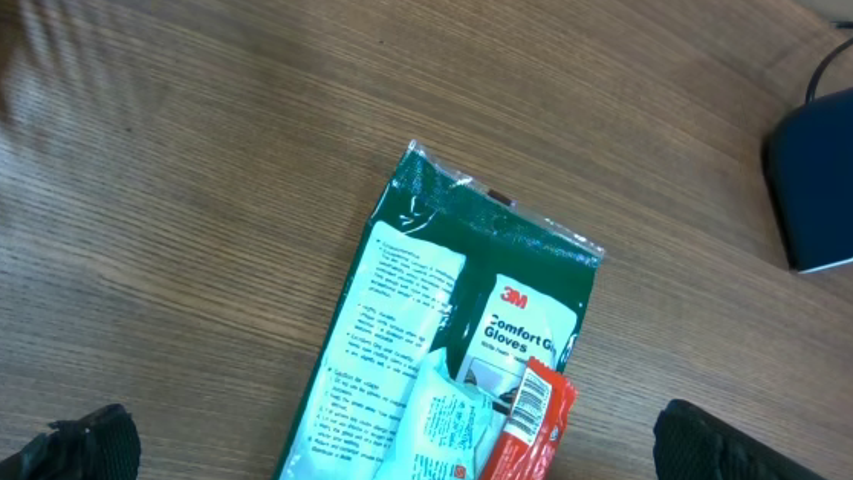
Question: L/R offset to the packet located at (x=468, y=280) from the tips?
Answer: right 3.8 cm

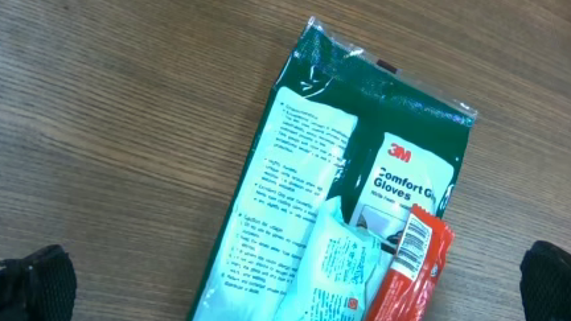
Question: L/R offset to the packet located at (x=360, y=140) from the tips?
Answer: right 3.8 cm

